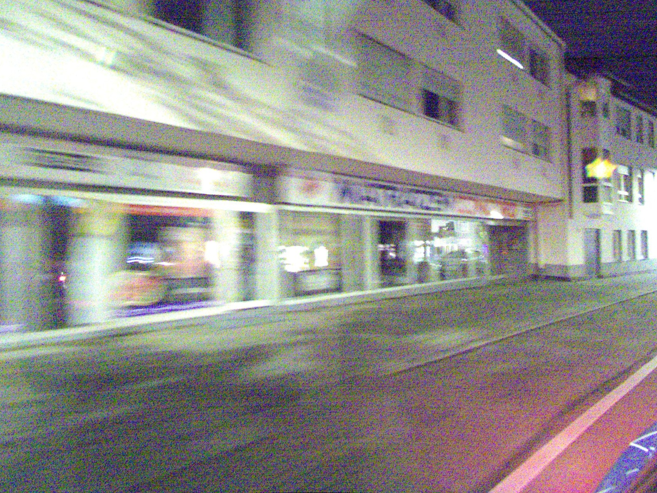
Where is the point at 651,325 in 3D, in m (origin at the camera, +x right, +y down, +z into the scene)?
(5.98, 1.41, 7.78)

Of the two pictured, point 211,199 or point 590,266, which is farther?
point 590,266

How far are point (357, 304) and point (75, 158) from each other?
6510mm

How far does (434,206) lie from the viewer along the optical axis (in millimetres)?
12804

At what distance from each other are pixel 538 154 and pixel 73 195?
15196mm

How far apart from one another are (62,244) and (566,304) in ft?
35.9

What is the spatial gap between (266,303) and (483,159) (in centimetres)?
789

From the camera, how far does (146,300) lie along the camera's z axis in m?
6.96

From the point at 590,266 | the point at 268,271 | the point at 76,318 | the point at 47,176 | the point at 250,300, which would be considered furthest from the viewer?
the point at 590,266

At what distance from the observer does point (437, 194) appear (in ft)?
42.4

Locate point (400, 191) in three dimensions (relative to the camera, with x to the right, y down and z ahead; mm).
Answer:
(2031, -1496, 11588)

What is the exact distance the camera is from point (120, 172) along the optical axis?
21.5 ft

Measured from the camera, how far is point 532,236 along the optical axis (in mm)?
18356

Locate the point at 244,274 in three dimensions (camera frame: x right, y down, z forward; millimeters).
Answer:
(-1953, 613, 9391)

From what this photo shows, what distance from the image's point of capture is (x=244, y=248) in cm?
932

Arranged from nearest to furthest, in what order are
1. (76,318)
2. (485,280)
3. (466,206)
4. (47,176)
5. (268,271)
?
(47,176) < (76,318) < (268,271) < (466,206) < (485,280)

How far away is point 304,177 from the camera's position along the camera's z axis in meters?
9.18

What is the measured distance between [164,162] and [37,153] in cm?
187

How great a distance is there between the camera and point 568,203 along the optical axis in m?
17.3

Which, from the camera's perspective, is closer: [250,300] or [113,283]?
[113,283]

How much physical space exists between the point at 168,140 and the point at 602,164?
18288 mm

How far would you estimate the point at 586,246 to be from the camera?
59.4 feet
